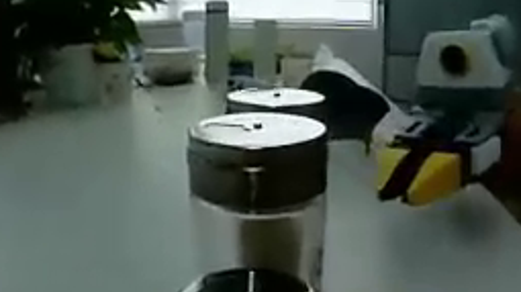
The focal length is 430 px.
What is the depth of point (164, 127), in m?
0.68
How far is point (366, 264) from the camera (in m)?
0.29
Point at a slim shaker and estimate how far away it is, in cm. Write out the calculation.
Location: (254, 160)
Opposite edges: (193, 200), (323, 200)
Size in pixels = 323 - 193 = 130 px
Physical size ≈ 4.8 cm
Depth = focal length · physical size / size in pixels = 430 · 4.8 / 130 = 15.9 cm
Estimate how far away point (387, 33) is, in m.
2.14
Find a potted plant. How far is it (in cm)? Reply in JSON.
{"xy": [72, 1], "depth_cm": 81.2}
